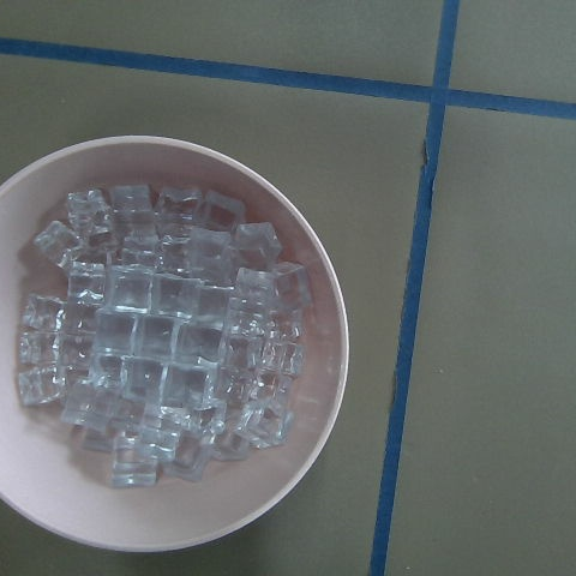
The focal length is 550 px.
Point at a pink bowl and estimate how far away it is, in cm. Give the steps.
Pixel: (24, 453)
Endpoints: (140, 136), (140, 550)
Apparent size = 550 - 136 = 414 px
True size: about 20.6 cm
Depth = focal length * true size / apparent size = 550 * 20.6 / 414 = 27.4 cm
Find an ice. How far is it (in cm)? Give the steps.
Pixel: (57, 240)
Endpoints: (45, 229), (74, 258)
Apparent size = sqrt((74 - 45)^2 + (258 - 229)^2) = 41 px
True size: about 2.2 cm
Depth = focal length * true size / apparent size = 550 * 2.2 / 41 = 29.5 cm
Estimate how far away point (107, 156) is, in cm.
27.6
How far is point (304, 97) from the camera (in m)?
0.358
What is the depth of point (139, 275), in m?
0.313
